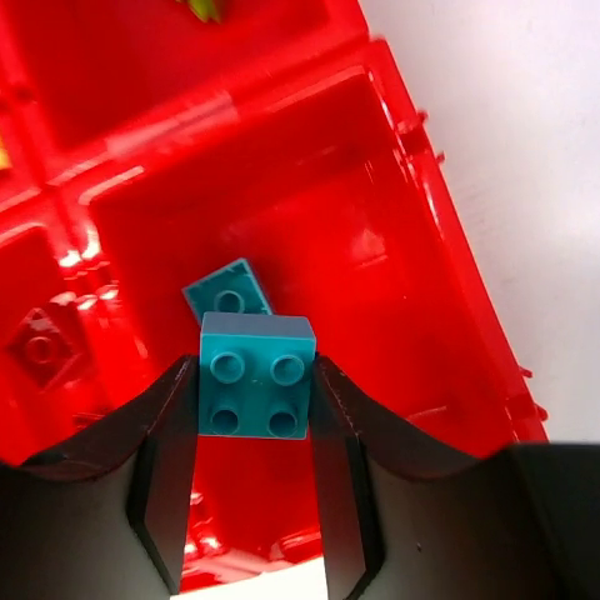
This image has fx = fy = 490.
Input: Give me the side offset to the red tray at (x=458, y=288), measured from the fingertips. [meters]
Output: My estimate is 0.065 meters right.
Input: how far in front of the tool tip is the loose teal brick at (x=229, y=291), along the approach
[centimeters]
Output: Looks like 6.0 centimeters.
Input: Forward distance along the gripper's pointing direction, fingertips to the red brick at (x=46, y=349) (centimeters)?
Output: Still 5.4 centimeters.
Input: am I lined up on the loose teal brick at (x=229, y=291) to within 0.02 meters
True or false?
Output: false
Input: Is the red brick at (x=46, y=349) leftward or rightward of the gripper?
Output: Left!
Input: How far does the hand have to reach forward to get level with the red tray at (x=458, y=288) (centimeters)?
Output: About 2.3 centimeters.
